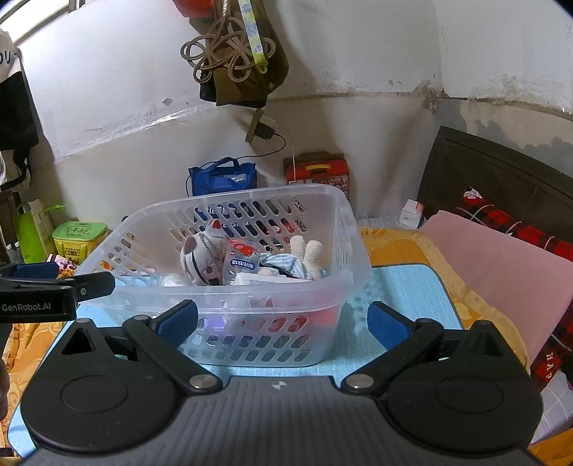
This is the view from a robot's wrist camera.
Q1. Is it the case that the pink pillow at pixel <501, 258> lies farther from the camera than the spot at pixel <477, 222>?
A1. No.

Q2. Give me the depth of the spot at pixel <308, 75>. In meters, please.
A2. 0.896

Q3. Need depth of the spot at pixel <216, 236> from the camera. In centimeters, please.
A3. 31.4

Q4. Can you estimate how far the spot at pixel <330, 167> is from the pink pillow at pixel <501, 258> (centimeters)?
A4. 73.1

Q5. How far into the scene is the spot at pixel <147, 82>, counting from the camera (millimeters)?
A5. 801

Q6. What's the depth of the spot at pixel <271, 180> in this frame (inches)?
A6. 42.6

